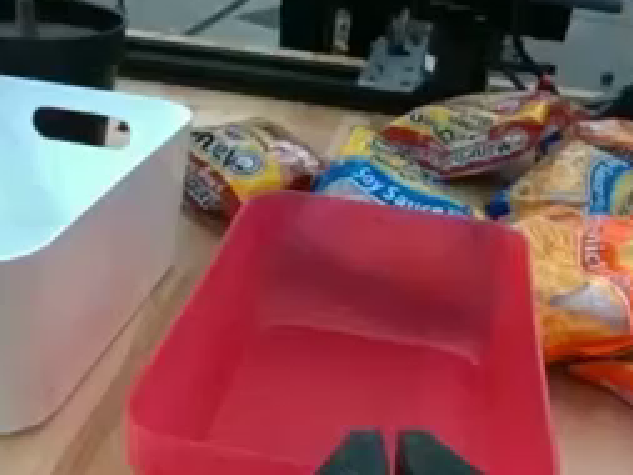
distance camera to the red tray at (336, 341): 15.3 in
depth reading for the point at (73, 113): 17.9 in
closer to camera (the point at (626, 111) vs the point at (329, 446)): the point at (329, 446)
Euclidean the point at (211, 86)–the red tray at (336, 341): 17.1 in
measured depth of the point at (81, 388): 13.4 in
